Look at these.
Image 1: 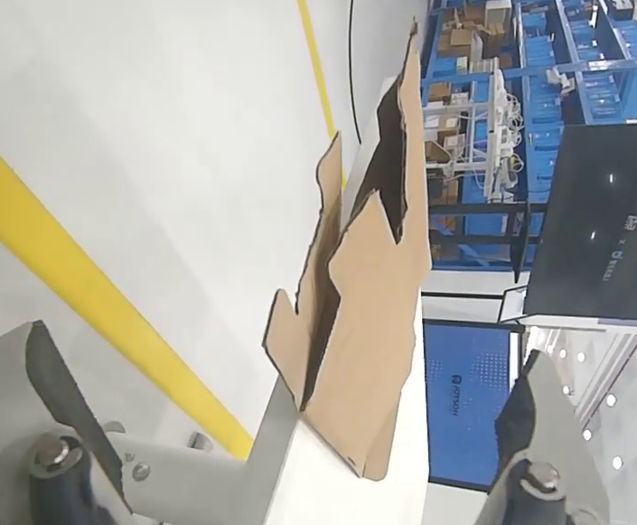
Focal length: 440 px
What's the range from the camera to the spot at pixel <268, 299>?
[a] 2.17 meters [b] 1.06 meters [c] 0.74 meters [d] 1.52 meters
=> d
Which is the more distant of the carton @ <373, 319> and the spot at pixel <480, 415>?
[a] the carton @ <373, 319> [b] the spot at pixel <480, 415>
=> b
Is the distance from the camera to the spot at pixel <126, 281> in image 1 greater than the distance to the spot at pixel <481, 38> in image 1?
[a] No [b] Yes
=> a
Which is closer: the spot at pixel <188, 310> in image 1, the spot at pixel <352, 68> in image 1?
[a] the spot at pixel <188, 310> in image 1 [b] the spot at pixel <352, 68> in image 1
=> a
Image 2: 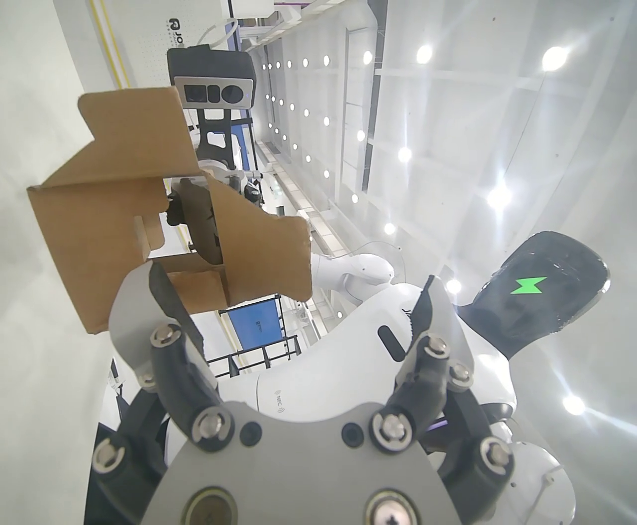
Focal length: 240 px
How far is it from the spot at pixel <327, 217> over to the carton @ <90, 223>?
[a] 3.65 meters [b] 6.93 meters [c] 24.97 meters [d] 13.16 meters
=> b
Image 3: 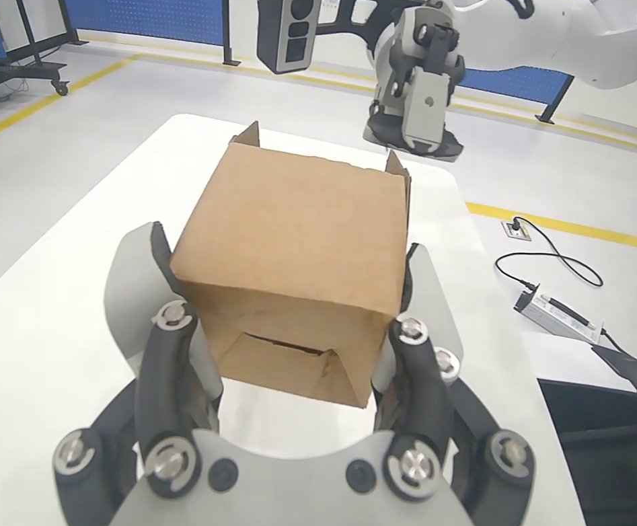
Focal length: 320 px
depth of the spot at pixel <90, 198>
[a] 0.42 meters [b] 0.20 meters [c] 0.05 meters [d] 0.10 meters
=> a
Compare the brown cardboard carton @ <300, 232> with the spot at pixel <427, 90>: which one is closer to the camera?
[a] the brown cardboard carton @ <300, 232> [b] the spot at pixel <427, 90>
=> a
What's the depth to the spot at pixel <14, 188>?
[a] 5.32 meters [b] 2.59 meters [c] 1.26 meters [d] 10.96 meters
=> c
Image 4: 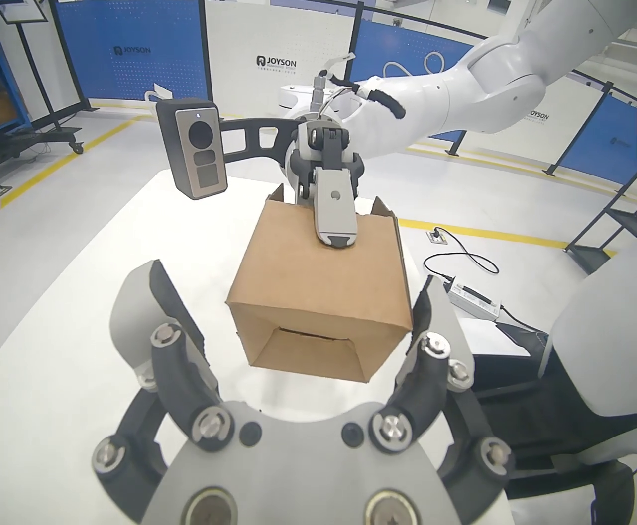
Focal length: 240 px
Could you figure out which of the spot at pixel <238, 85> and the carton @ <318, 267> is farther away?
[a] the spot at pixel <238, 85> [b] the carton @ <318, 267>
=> a
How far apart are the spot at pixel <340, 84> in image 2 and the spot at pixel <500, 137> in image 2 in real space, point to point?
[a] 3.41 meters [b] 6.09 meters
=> a
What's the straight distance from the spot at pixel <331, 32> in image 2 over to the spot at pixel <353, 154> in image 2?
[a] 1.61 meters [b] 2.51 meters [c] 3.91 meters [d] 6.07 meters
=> b
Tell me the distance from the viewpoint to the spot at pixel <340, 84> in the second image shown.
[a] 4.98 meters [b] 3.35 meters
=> a
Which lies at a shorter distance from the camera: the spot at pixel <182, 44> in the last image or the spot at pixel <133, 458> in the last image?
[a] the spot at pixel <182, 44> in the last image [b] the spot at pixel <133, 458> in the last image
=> b
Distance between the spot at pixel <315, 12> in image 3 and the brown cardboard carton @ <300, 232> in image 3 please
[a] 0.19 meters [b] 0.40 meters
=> a
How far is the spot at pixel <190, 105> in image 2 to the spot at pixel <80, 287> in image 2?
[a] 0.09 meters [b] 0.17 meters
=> b
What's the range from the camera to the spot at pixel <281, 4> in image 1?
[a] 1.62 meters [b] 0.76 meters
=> a
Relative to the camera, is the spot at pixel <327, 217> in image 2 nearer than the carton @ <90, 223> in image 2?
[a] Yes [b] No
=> b
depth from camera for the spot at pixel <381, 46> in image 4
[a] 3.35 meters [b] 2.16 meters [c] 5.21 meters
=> b
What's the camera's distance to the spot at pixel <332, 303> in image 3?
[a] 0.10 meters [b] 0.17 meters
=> a
